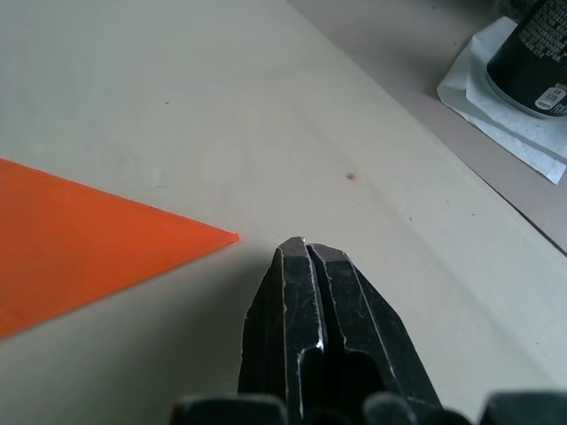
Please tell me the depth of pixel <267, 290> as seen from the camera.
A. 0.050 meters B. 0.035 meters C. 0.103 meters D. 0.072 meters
D. 0.072 meters
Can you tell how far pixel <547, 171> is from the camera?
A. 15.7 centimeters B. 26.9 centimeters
A. 15.7 centimeters
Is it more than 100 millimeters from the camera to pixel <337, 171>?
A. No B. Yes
B. Yes
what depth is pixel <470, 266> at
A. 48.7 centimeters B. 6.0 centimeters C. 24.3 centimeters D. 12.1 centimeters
D. 12.1 centimeters
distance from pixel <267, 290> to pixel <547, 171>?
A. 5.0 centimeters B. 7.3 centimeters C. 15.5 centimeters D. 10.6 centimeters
C. 15.5 centimeters
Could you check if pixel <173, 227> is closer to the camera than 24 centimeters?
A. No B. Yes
B. Yes
